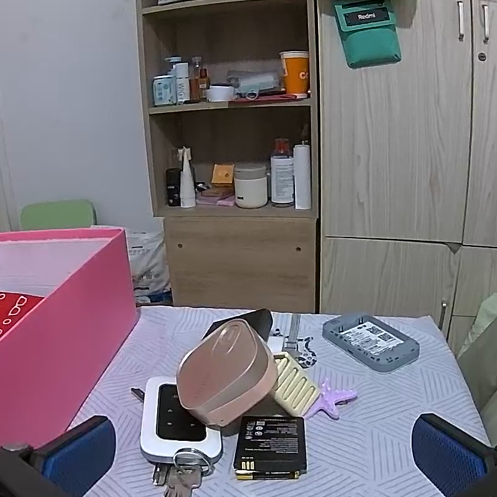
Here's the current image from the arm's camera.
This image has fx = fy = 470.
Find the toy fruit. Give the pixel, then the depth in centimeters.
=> No toy fruit in view
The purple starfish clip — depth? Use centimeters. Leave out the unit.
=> 34.5
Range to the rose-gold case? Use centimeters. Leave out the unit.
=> 31.4
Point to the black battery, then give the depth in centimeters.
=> column 272, row 448, 30.5 cm
